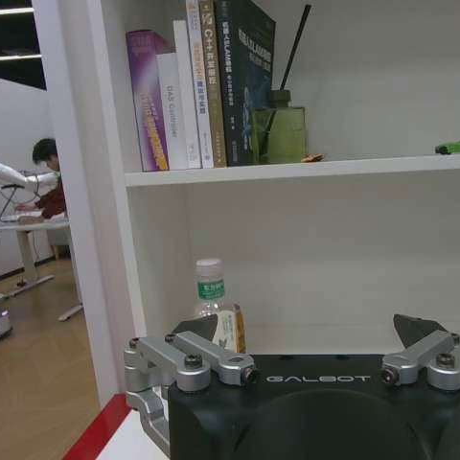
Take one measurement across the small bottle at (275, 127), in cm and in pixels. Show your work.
Actual size ≈ 8.5 cm
Opposite edges: (253, 127), (305, 127)
Size in the image = 305 - 253 = 52 px
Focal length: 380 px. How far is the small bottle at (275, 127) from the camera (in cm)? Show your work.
Depth = focal length · actual size / size in the image = 380 · 8.5 / 52 = 62.1 cm
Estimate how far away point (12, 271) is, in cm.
420.6
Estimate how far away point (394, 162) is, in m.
0.503
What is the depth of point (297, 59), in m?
0.708
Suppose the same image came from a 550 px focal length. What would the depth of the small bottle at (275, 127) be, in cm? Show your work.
Depth = focal length · actual size / size in the image = 550 · 8.5 / 52 = 89.9 cm
